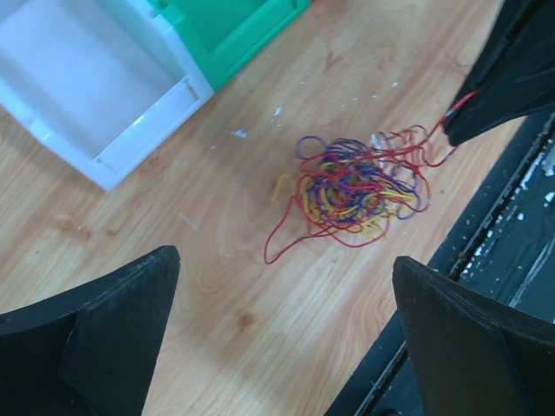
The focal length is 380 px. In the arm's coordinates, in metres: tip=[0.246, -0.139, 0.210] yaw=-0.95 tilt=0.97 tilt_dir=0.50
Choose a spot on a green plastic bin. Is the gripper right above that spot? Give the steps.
Green plastic bin: pixel (226, 28)
Spot straight below the gripper: (251, 249)
Offset right in the image ≈ -0.028 m
Offset up in the image ≈ 0.191 m
Image right, in the arm's axes = (cos(yaw), sin(yaw)) = (cos(-0.95), sin(-0.95)) = (0.582, -0.813)
Image up, in the arm's axes = (-sin(yaw), cos(yaw)) = (0.813, 0.582)
Move = offset right × image right + offset up × image up = -0.028 × (0.582, -0.813) + 0.191 × (0.813, 0.582) = (0.139, 0.134) m
New position = tip + move = (0.246, -0.139) + (0.139, 0.134) = (0.385, -0.005) m
Length of the move = √(0.139² + 0.134²) = 0.193 m
Lined up (within 0.02 m)? 0.193 ≥ 0.02, so no
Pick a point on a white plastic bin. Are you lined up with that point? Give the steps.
White plastic bin: pixel (83, 65)
Spot straight below the gripper: (251, 249)
Offset right in the image ≈ -0.151 m
Offset up in the image ≈ 0.158 m
Image right, in the arm's axes = (cos(yaw), sin(yaw)) = (cos(-0.95), sin(-0.95)) = (0.582, -0.813)
Image up, in the arm's axes = (-sin(yaw), cos(yaw)) = (0.813, 0.582)
Move = offset right × image right + offset up × image up = -0.151 × (0.582, -0.813) + 0.158 × (0.813, 0.582) = (0.041, 0.215) m
New position = tip + move = (0.246, -0.139) + (0.041, 0.215) = (0.287, 0.076) m
Length of the move = √(0.041² + 0.215²) = 0.219 m
Lined up (within 0.02 m)? 0.219 ≥ 0.02, so no
